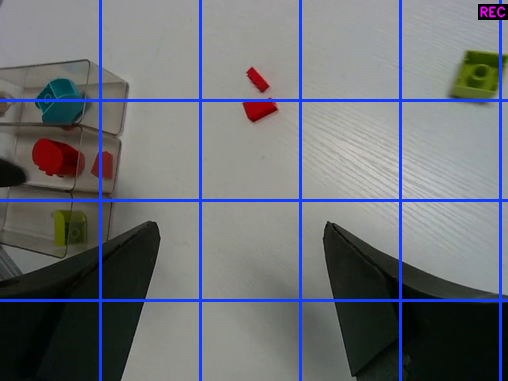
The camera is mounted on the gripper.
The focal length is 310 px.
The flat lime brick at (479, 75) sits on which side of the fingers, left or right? Confirmed: right.
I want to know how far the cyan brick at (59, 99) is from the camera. It's roughly 15.9 inches from the lens.
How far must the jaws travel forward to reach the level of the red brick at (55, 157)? Close to 8.4 inches.
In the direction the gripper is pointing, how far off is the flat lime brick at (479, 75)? 6.3 inches more.
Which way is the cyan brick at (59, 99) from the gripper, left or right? Pretty sure it's left.
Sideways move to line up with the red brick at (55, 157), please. That's 10.2 inches left.
